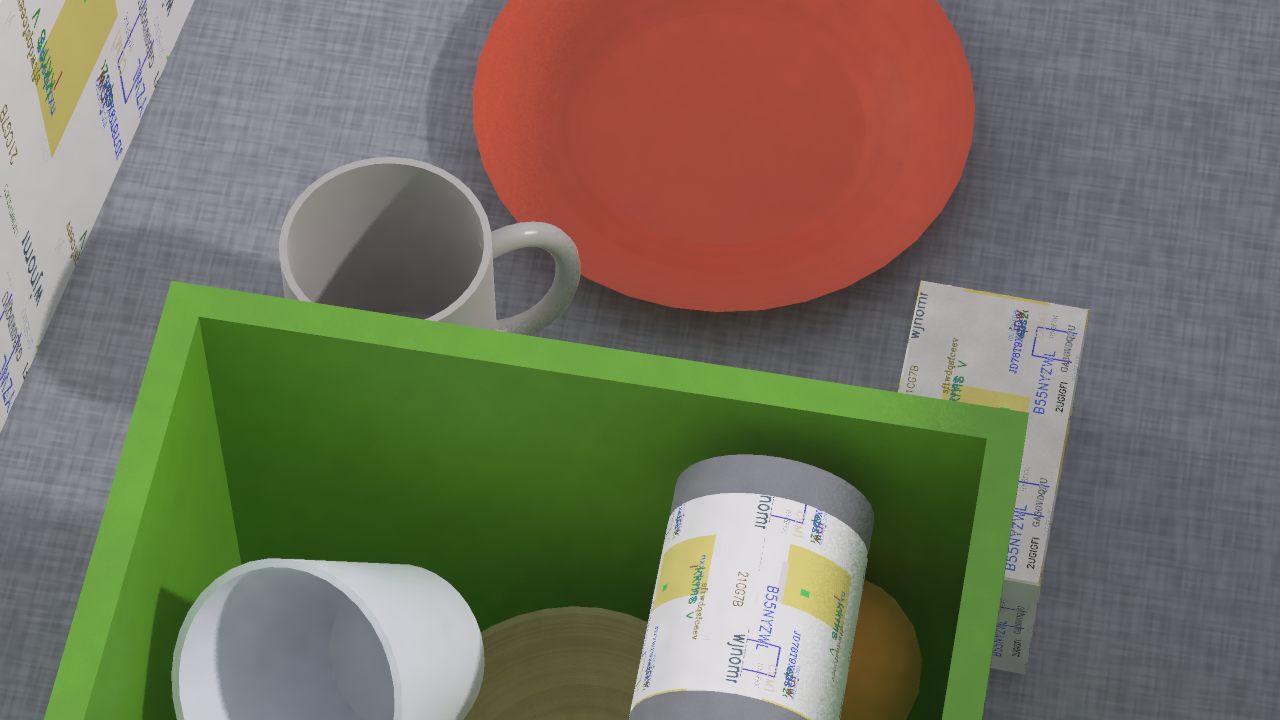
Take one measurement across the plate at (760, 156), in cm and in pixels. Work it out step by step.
Real size ~ 20.0 cm
Endpoints: (481, 156), (966, 156)
Size in pixels = 966 - 481 = 485 px
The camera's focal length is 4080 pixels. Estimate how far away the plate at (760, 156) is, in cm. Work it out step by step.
Depth = focal length * real size / size in pixels = 4080 * 20.0 / 485 = 168.2 cm
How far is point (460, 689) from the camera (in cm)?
142.4
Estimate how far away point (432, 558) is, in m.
1.528
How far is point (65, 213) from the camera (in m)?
1.654
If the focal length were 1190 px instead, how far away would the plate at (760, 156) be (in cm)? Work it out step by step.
Depth = focal length * real size / size in pixels = 1190 * 20.0 / 485 = 49.1 cm
